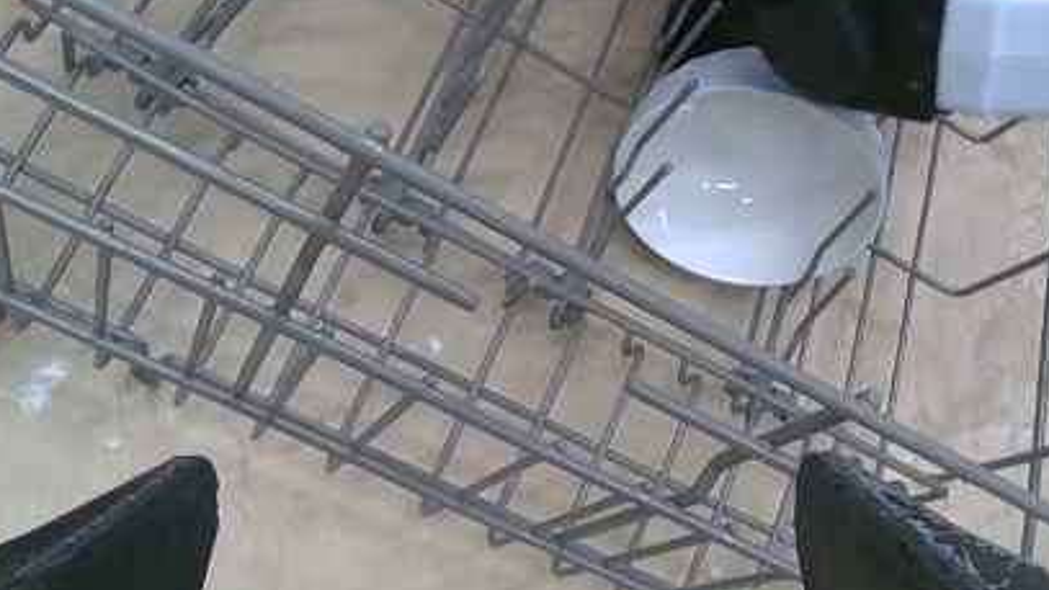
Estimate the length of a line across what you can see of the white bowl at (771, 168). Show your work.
Actual size ~ 12.0 cm
Opposite edges: (634, 111), (866, 245)
Size in the image = sqrt((866 - 634)**2 + (245 - 111)**2) = 268 px
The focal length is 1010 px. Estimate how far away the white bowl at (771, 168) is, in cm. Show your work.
Distance = focal length * actual size / size in the image = 1010 * 12.0 / 268 = 45.2 cm
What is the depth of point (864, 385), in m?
0.529
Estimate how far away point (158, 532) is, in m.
0.126
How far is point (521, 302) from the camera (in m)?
0.464
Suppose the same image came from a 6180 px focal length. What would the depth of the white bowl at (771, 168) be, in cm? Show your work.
Distance = focal length * actual size / size in the image = 6180 * 12.0 / 268 = 276.7 cm
